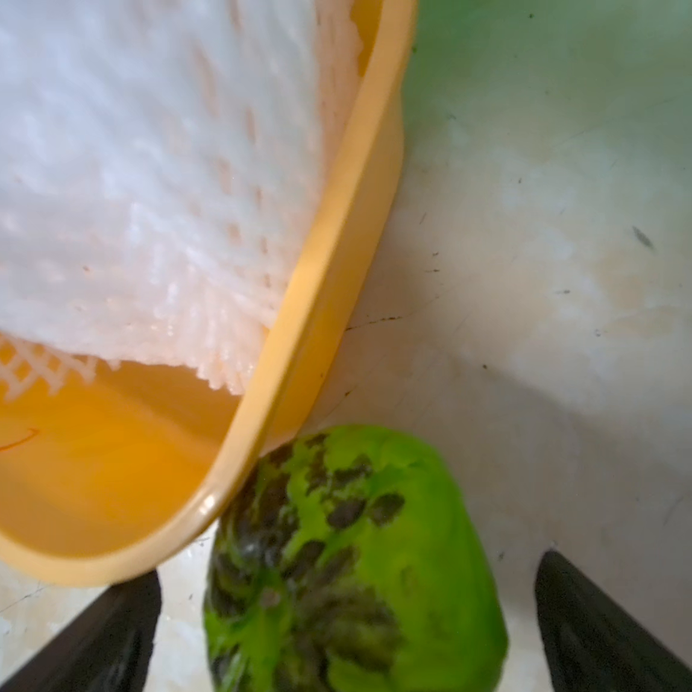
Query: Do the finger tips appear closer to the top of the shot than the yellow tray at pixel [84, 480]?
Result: no
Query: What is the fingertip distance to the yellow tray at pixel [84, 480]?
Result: about 75 millimetres
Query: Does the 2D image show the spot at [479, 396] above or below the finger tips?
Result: above
